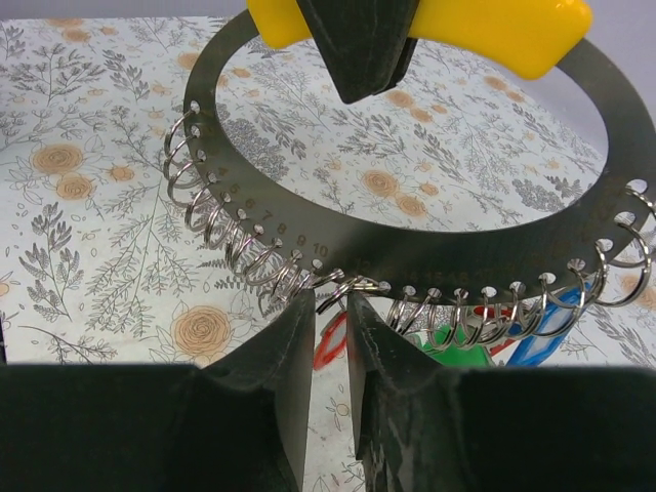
Figure out whether the yellow grip lies left or right of the hand.
Right.

